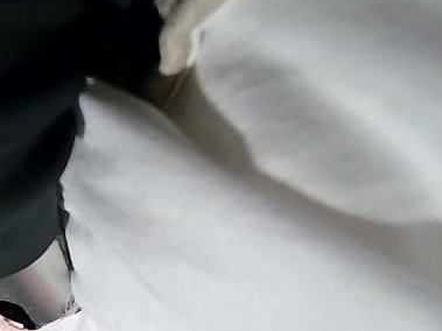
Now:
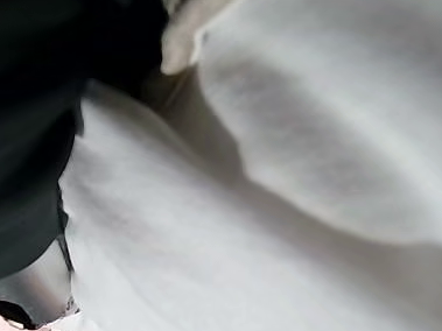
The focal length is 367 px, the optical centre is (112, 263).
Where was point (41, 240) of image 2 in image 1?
on the gripper
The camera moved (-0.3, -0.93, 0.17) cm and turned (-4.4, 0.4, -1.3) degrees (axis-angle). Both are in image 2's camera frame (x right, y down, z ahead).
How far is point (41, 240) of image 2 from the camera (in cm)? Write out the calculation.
In image 1: it moves with the camera, so can't triangulate
Depth by eye ≈ 8.6 cm
